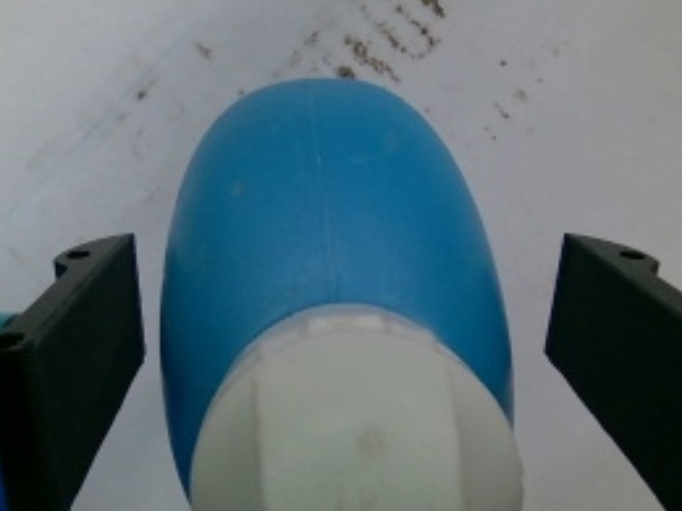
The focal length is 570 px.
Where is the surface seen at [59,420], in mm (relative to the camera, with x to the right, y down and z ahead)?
(-37, 22, 72)

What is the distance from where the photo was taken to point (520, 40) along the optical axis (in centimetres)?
24.2

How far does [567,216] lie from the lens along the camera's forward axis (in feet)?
0.816

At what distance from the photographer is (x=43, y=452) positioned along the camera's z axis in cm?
7.0

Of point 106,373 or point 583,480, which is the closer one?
point 106,373

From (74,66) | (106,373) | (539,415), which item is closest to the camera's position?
(106,373)

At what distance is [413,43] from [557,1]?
0.062m

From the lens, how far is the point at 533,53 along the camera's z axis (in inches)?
9.55

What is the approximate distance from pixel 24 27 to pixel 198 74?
2.97 inches

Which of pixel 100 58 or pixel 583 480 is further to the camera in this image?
pixel 583 480

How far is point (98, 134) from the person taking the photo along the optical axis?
23.3 centimetres

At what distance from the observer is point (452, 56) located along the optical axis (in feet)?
0.788

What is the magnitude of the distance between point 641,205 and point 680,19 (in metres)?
0.078

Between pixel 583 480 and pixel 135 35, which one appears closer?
pixel 135 35

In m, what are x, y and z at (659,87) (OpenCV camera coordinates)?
(0.132, -0.070, 0.247)

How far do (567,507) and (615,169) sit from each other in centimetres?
14.9

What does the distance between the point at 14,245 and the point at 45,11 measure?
99mm

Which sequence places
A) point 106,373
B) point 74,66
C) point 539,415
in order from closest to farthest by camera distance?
point 106,373
point 74,66
point 539,415

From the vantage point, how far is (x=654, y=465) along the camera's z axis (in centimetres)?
8.5

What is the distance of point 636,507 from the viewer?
261mm

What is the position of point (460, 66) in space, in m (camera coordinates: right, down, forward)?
(0.049, -0.078, 0.241)

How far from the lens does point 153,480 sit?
246 mm

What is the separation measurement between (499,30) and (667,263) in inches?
4.81
